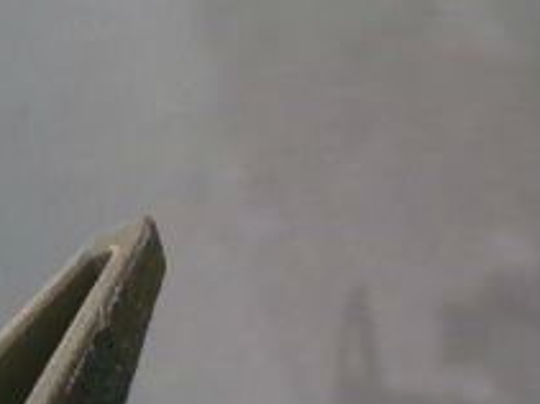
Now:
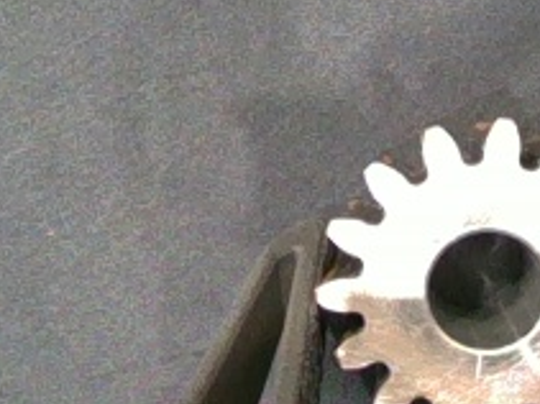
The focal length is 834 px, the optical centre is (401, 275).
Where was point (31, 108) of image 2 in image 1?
out of view
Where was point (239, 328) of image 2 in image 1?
on the gripper
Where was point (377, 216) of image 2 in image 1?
out of view
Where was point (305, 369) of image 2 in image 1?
on the gripper
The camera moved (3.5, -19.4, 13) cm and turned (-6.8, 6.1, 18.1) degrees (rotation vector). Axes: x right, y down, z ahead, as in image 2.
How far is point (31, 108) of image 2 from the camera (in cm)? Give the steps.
In image 1: out of view, so can't triangulate
Depth ≈ 12.6 cm
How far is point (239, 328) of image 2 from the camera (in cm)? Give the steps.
In image 1: it moves with the camera, so can't triangulate
Depth ≈ 9.9 cm
